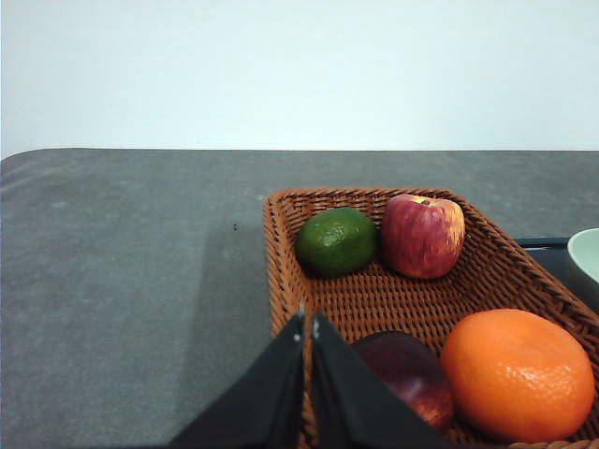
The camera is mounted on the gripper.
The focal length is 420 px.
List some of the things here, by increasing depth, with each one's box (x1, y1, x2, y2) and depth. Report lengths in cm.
- red apple: [353, 331, 455, 432], 20.9 cm
- orange fruit: [441, 309, 595, 443], 21.2 cm
- brown wicker basket: [264, 187, 599, 449], 34.1 cm
- red apple: [381, 195, 465, 279], 34.4 cm
- black tray: [517, 238, 599, 314], 44.6 cm

